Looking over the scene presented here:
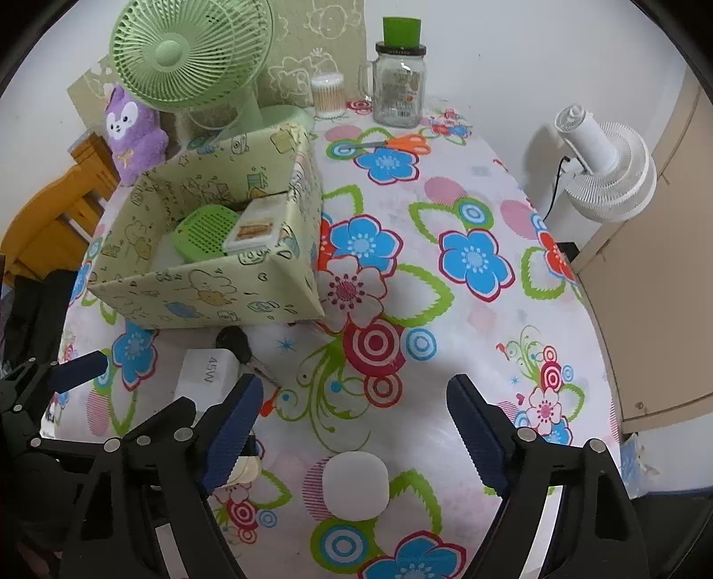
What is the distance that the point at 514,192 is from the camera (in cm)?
29.6

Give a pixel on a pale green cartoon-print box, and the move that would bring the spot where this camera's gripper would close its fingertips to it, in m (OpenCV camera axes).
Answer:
[205, 294], offset (-0.102, -0.043, 0.037)

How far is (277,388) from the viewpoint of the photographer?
8.26 inches

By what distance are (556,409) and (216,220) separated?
372 millimetres

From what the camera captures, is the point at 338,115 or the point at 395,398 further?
the point at 338,115

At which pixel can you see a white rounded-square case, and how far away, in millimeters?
(355, 484), 162 millimeters

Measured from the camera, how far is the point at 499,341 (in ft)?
0.706

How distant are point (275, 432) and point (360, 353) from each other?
0.095m

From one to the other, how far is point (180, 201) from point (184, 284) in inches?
6.79

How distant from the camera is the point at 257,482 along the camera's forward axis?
0.577ft

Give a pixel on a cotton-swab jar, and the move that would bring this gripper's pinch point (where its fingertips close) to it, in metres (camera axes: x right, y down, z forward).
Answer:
(329, 95), offset (-0.042, -0.376, 0.219)

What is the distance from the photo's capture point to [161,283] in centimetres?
14.9

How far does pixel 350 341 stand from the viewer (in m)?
0.224

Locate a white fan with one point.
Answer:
(611, 174)

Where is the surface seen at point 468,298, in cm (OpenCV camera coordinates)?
(10.3, -0.6, 23.4)

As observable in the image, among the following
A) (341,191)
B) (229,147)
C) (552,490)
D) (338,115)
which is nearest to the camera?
(552,490)

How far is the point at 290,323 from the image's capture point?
0.232 meters

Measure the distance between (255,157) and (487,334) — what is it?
0.891 ft

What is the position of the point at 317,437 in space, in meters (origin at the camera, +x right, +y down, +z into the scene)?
(-0.028, 0.102, 0.192)

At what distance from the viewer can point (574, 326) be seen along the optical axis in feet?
0.703

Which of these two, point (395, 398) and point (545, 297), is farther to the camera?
point (545, 297)

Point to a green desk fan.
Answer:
[192, 54]

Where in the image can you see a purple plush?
[134,138]
